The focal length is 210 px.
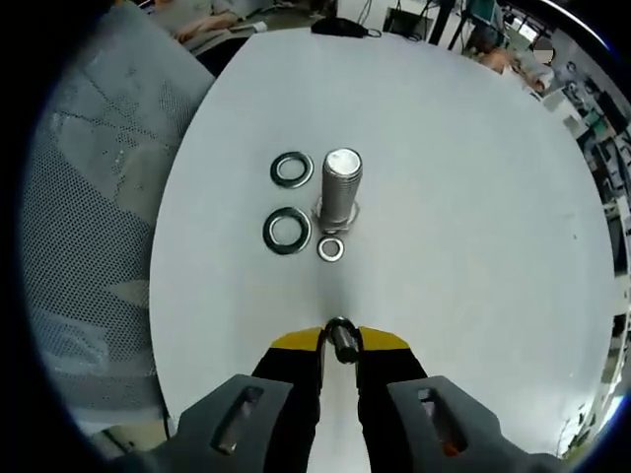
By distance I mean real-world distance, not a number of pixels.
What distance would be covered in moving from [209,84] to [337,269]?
0.33 metres

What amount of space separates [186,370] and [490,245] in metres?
0.30

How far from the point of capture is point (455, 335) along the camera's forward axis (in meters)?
0.14

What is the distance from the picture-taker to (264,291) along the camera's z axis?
0.14 meters

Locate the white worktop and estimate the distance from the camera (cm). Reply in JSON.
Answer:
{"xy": [474, 227], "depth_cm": 16.2}

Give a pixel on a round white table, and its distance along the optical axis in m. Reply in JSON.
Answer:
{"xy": [474, 197], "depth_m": 0.170}

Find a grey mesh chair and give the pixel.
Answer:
(88, 197)

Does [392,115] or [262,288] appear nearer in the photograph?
[262,288]

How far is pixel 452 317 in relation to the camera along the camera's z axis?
0.14 m

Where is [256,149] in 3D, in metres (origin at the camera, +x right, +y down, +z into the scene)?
(-0.069, -0.081, 0.173)

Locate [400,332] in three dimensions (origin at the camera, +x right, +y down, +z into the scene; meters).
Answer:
(0.051, 0.071, 0.136)

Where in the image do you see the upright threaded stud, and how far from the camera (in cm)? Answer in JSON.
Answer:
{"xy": [341, 187], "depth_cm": 10.0}

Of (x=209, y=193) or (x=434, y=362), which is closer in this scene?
(x=434, y=362)

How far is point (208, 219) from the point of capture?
6.04 inches

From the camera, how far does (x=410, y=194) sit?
16.6 cm

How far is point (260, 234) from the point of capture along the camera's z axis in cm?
15.2

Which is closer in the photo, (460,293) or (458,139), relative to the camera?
(460,293)

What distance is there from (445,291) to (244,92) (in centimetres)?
30.9

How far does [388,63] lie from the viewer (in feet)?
0.77

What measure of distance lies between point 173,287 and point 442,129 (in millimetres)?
317

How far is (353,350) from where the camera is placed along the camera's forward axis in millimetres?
85
